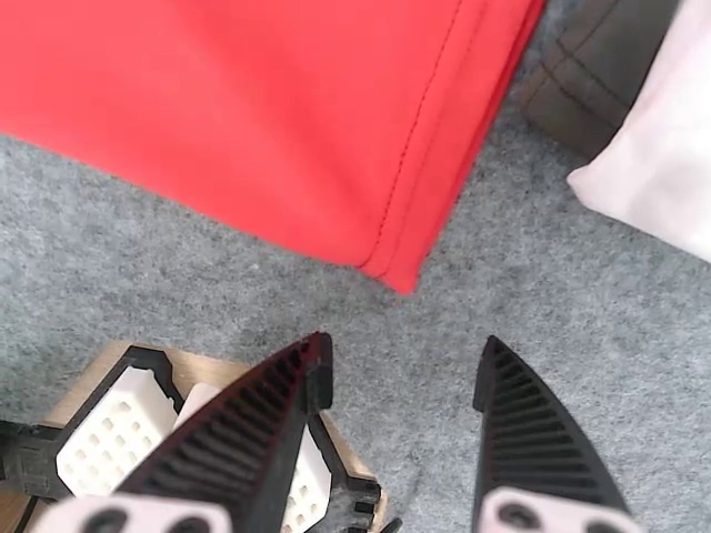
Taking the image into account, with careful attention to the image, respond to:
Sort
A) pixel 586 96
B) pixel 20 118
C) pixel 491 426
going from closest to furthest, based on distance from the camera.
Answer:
pixel 491 426
pixel 586 96
pixel 20 118

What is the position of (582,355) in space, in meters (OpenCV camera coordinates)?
(0.081, 0.033, 0.187)

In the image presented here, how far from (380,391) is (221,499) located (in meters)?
0.12

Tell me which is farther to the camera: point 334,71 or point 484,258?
point 484,258

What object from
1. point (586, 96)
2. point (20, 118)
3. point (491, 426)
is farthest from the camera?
point (20, 118)

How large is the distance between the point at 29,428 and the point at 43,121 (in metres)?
0.14

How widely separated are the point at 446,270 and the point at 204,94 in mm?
94

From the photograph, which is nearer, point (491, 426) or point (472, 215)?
point (491, 426)

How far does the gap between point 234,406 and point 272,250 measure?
81 millimetres

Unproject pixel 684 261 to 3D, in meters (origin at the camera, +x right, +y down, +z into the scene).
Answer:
(0.108, -0.002, 0.169)

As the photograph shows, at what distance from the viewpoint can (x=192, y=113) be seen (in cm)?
14.5

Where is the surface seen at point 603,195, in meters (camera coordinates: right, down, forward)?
(0.063, -0.019, 0.132)

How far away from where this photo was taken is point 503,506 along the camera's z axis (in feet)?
0.25

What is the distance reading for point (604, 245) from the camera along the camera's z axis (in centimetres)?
16.8

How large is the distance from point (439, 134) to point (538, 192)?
3.9 centimetres

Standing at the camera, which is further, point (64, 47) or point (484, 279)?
point (484, 279)

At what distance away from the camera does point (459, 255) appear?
172 millimetres

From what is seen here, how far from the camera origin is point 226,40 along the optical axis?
14.0 cm

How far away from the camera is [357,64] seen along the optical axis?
14.2 cm

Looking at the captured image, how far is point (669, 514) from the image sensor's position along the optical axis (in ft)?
0.72

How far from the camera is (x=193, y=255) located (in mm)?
176

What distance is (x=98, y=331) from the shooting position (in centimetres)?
19.1

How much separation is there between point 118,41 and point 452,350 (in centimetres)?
14.7
